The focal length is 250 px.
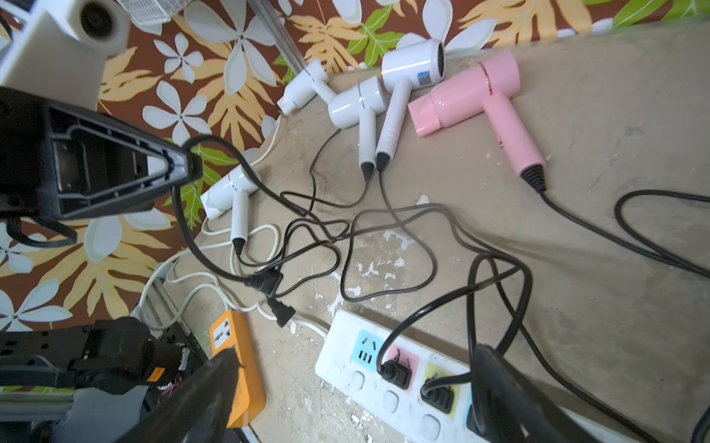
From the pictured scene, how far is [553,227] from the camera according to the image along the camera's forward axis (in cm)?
28.6

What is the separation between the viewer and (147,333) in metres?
0.41

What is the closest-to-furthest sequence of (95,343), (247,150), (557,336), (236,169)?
1. (557,336)
2. (95,343)
3. (236,169)
4. (247,150)

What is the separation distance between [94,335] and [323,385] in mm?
334

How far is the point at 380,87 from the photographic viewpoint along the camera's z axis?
49.7 cm

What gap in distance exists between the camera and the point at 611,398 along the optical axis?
20.8 cm

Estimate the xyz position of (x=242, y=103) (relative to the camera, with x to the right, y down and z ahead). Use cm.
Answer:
(-32.9, -32.8, 74.2)

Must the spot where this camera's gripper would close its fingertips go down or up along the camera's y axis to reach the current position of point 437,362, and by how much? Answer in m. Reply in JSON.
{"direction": "down", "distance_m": 0.083}

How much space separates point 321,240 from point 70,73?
0.34 metres

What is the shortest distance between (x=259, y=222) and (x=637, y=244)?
588 millimetres

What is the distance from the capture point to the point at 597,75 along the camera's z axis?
352 mm

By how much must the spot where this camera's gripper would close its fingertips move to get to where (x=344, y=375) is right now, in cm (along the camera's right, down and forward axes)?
(-1.0, 11.6, 19.2)

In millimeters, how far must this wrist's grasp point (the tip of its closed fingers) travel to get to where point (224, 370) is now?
46

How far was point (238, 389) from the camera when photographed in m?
0.35

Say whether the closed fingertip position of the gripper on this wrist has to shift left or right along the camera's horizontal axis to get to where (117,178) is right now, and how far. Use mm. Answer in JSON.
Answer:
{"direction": "left", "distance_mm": 164}

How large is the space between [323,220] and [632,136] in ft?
1.42

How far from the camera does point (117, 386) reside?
0.36 meters

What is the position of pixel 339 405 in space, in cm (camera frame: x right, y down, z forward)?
(-1.7, 21.1, 30.4)

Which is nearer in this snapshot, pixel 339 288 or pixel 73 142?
pixel 73 142

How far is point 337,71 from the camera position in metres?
0.79

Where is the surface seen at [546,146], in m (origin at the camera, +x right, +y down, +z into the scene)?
(0.261, -0.094, 0.336)

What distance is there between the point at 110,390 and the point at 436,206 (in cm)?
53.9

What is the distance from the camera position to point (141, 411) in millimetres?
456

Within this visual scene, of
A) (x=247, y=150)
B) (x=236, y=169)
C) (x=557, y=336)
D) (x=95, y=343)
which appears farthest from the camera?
(x=247, y=150)

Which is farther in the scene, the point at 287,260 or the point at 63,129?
the point at 287,260

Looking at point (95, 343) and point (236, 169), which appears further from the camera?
point (236, 169)

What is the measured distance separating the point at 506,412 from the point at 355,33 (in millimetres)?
766
